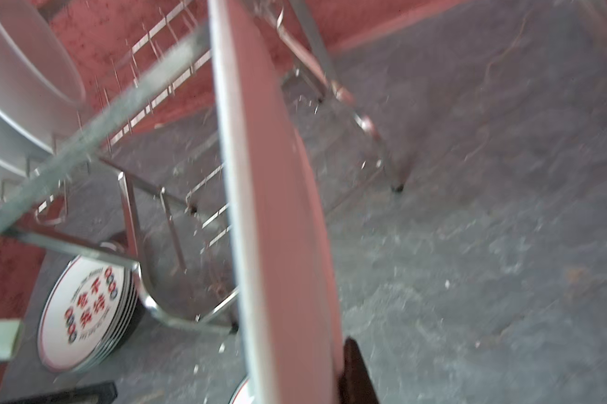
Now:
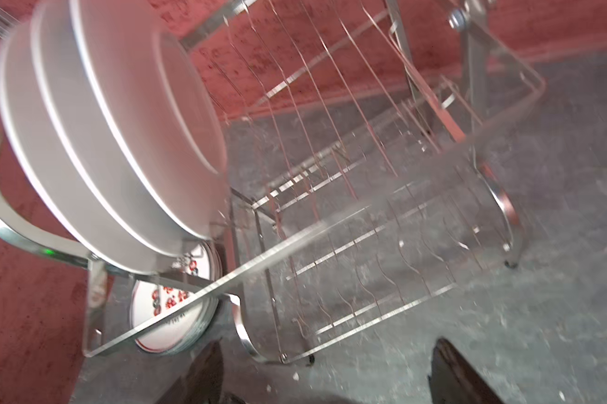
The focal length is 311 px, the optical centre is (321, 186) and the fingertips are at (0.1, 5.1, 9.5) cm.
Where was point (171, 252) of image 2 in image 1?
[16, 167]
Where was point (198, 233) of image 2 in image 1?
[40, 141]
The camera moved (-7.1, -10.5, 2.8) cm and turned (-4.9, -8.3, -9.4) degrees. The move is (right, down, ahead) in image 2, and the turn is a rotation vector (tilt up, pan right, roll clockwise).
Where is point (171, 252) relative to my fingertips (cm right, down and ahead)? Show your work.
Match in image 1: (16, 167)
Lens distortion: small
Corrected for the turn = (16, 167) rotated by (4.9, 8.3, 9.4) degrees = (98, 103)
Shift in y = 103 − 252 = -149 px
Pixels from centre = 103 − 186 = -83 px
Depth = (focal length × move down − pixels from centre × move ahead) / shift = (311 × (-10.5) − (-83) × 2.8) / (-149) = (-3265.5 − (-232.4)) / (-149) = -3033.1 / (-149) = 20.4 cm
Right of the camera ≈ -9.8 cm
Down from the camera ≈ 4.1 cm
From the fingertips = (right, down, depth) − fingertips = (-9.8, 4.1, 20.4) − (0.1, 5.1, 9.5) = (-9.9, -1.0, 10.9) cm
Would the fingertips close on that exact spot? no
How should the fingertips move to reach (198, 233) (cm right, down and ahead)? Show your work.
Match in image 1: (40, 141)
Lens distortion: small
Corrected for the turn = (40, 141) rotated by (4.9, 8.3, 9.4) degrees = (120, 82)
Shift in y = 82 − 233 = -151 px
Pixels from centre = 82 − 186 = -104 px
Depth = (focal length × move down − pixels from centre × move ahead) / shift = (311 × (-10.5) − (-104) × 2.8) / (-151) = (-3265.5 − (-291.2)) / (-151) = -2974.3 / (-151) = 19.7 cm
Right of the camera ≈ -7.8 cm
Down from the camera ≈ 2.8 cm
From the fingertips = (right, down, depth) − fingertips = (-7.8, 2.8, 19.7) − (0.1, 5.1, 9.5) = (-7.9, -2.3, 10.2) cm
Would the fingertips close on that exact spot? no
